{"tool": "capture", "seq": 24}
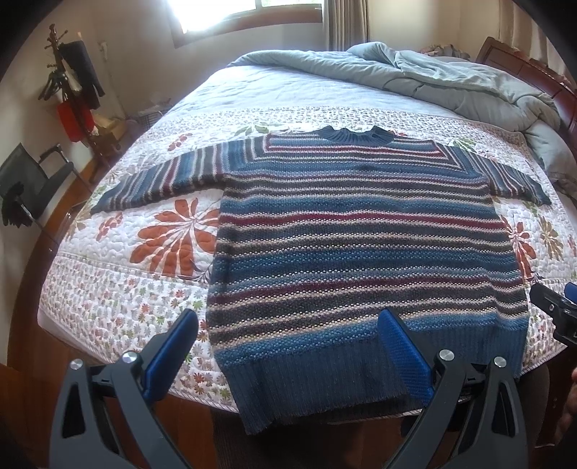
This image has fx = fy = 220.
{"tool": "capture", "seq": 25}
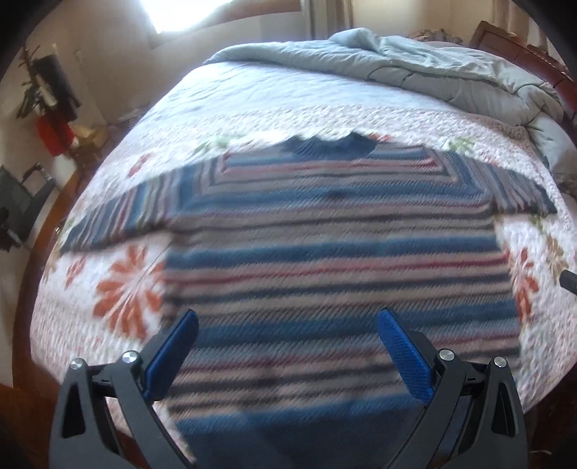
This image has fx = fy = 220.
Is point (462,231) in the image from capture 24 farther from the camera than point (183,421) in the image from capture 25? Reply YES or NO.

YES

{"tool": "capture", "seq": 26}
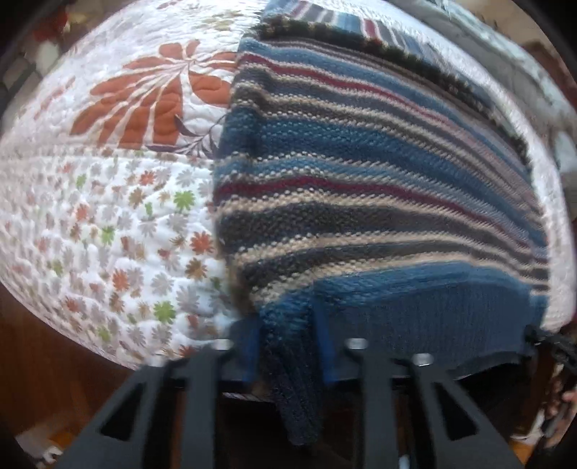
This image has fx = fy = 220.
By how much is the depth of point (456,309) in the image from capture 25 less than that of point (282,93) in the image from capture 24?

546 millimetres

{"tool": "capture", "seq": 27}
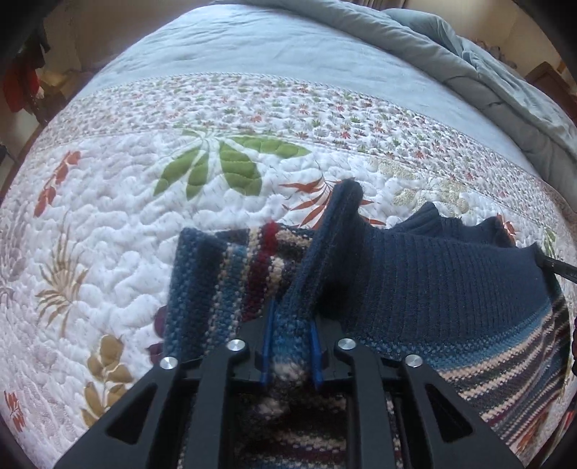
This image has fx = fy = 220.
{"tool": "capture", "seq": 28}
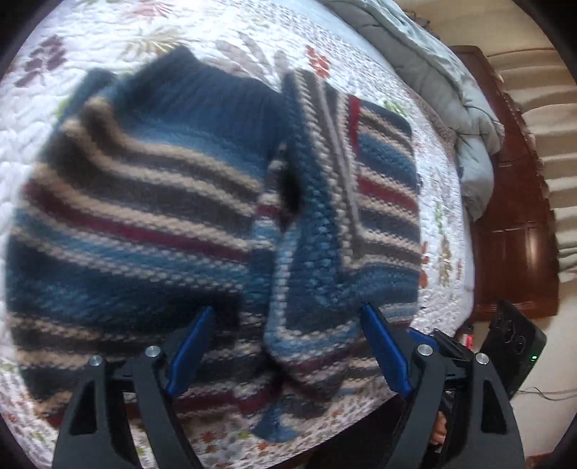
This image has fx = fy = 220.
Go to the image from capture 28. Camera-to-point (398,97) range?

428 millimetres

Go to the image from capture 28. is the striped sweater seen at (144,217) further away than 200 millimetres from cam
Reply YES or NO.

NO

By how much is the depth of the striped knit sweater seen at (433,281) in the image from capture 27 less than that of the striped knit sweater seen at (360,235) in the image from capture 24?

165 millimetres

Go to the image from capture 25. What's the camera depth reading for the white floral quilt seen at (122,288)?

272 millimetres

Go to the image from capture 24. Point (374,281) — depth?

259 millimetres

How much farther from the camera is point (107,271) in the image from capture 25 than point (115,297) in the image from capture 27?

174 millimetres

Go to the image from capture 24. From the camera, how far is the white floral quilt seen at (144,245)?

313 millimetres

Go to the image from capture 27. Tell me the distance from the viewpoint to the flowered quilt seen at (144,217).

144 millimetres

